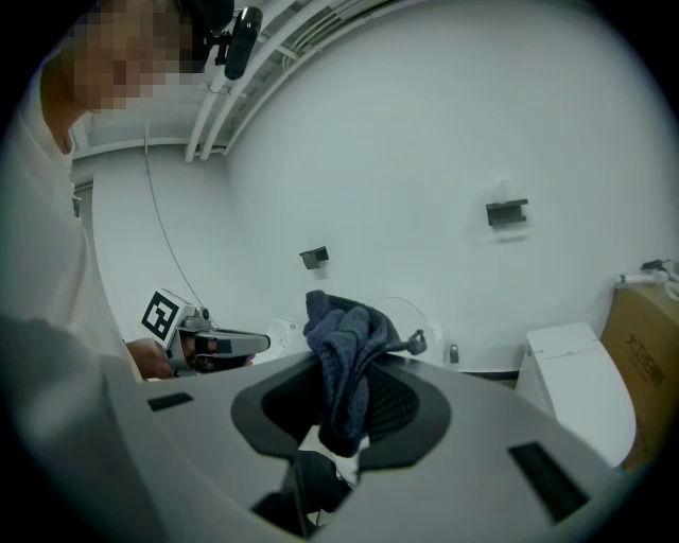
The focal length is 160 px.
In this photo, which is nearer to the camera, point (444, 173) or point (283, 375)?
point (283, 375)

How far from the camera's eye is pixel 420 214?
0.737 m

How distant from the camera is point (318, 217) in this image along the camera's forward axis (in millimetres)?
1067

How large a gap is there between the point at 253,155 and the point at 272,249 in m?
0.957

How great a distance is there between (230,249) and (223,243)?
11.1cm

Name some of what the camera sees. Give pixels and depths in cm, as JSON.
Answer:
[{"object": "cloth", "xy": [345, 355], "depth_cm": 8.2}]

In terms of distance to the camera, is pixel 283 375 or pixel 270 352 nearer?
pixel 283 375

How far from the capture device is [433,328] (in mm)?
598

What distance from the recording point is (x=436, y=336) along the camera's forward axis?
1.866 feet

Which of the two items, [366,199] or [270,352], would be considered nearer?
[366,199]

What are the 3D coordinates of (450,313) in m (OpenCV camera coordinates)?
(0.610, 0.230, 0.796)

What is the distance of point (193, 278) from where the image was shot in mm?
1273

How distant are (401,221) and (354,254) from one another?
0.354 metres

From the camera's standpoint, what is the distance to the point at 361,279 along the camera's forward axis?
1.046 metres

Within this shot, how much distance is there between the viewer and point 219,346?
0.565 feet

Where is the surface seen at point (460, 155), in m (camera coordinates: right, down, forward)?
(0.542, -0.541, 0.536)

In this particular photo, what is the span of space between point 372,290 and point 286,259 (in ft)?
2.654

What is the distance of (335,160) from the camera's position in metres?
0.866
